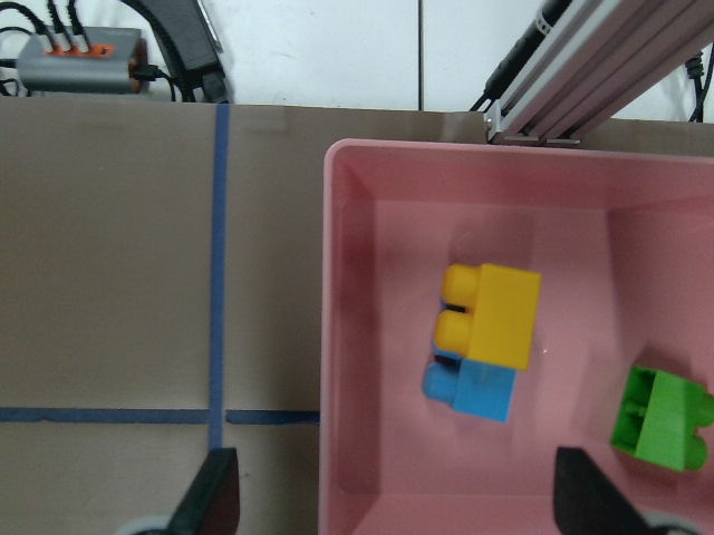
What's the sideways correction so the jaws line up with the yellow block, in inches? Roughly is fine. Positive means right.
+3
After a 3 in push forward along its pointing axis, is the end effector still shy of the yellow block?
Yep.
